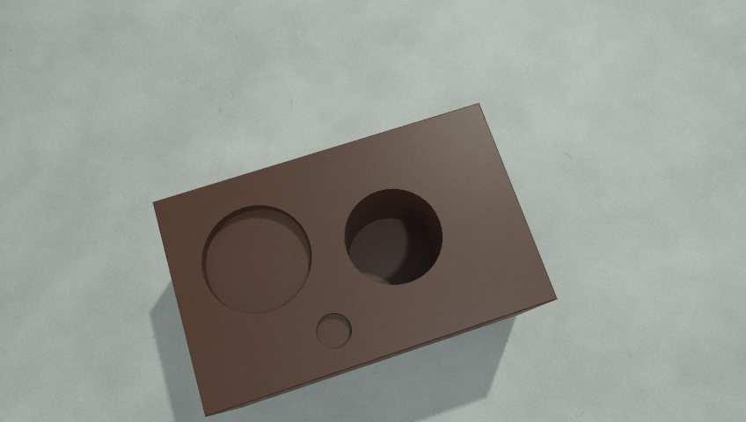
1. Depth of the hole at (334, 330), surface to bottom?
0.4 centimetres.
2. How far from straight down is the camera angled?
15°.
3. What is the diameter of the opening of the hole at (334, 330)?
1.3 centimetres.
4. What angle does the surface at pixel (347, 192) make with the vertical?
90°.
